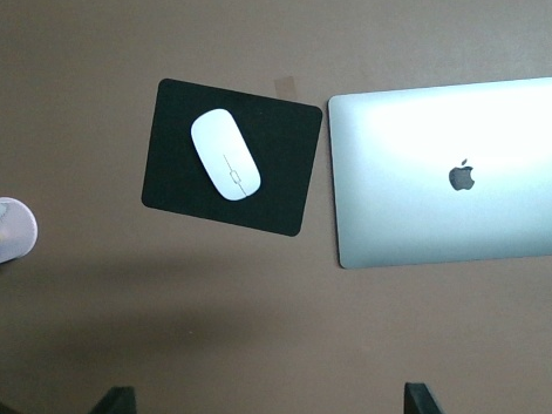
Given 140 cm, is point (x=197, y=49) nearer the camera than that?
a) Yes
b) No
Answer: a
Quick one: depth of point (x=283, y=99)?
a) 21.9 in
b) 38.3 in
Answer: a
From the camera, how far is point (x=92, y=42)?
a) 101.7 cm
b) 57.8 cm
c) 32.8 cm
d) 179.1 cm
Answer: b
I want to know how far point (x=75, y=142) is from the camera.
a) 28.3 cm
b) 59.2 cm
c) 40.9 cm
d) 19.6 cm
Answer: b
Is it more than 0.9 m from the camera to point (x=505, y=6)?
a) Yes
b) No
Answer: b
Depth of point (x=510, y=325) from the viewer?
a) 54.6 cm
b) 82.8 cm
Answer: a
